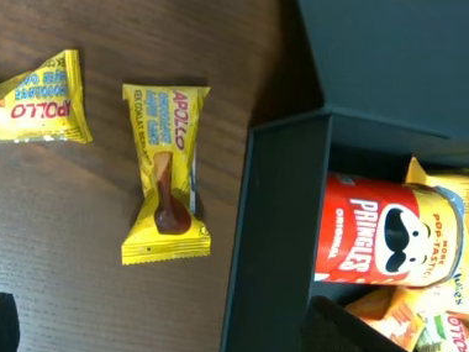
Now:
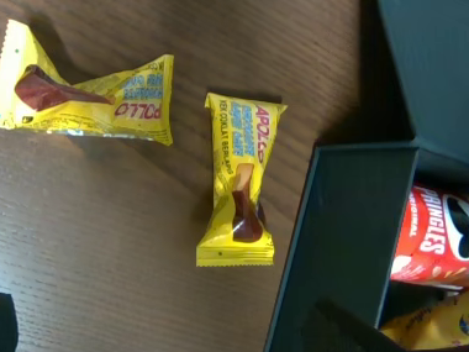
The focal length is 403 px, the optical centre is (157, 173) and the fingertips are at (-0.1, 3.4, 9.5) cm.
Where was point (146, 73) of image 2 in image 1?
[41, 71]
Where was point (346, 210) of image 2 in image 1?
[277, 191]
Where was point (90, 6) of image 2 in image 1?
out of view
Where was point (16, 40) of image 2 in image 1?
out of view
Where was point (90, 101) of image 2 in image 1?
out of view
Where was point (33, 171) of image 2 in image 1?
out of view
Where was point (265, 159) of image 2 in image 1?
[188, 146]
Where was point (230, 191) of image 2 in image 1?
[154, 183]
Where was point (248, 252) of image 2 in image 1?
[180, 244]
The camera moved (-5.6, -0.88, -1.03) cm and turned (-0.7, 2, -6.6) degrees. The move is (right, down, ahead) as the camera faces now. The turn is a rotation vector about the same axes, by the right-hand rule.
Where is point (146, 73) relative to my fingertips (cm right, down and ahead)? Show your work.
Same point in image 1: (41, 71)
Lens distortion: small
Corrected for the turn = (41, 71) rotated by (0.7, -2, 6.6) degrees = (38, 51)
Parallax in x = 38 - 146 = -108 px
Pixels from centre = 38 - 157 = -119 px
Depth = (focal length * move right - pixels from centre * move ahead) / parallax = (403 * (-5.6) - (-119) * (-1.03)) / (-108) = (-2256.8 - 122.57) / (-108) = -2379.37 / (-108) = 22.0 cm
Right of the camera = (x - centre x) * depth / focal length = (146 - 157) * 22.0 / 403 = -0.6 cm
Down from the camera = (y - centre y) * depth / focal length = (73 - 173) * 22.0 / 403 = -5.5 cm
Offset = (right, down, depth) - fingertips = (-0.6, -5.5, 22.0) - (-0.1, 3.4, 9.5) = (-0.5, -8.9, 12.5) cm
Would the fingertips close on that exact spot? no
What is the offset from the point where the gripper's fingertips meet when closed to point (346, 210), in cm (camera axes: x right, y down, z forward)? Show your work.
Same point in image 1: (277, 191)
Lens distortion: small
Corrected for the turn = (277, 191) rotated by (0.7, -2, 6.6) degrees = (259, 199)
Parallax in x = 259 - 346 = -87 px
Pixels from centre = 259 - 157 = 102 px
Depth = (focal length * move right - pixels from centre * move ahead) / parallax = (403 * (-5.6) - 102 * (-1.03)) / (-87) = (-2256.8 - (-105.06)) / (-87) = -2151.74 / (-87) = 24.7 cm
Right of the camera = (x - centre x) * depth / focal length = (346 - 157) * 24.7 / 403 = 11.6 cm
Down from the camera = (y - centre y) * depth / focal length = (210 - 173) * 24.7 / 403 = 2.3 cm
Offset = (right, down, depth) - fingertips = (11.6, 2.3, 24.7) - (-0.1, 3.4, 9.5) = (11.7, -1.1, 15.2) cm
Would the fingertips close on that exact spot? no
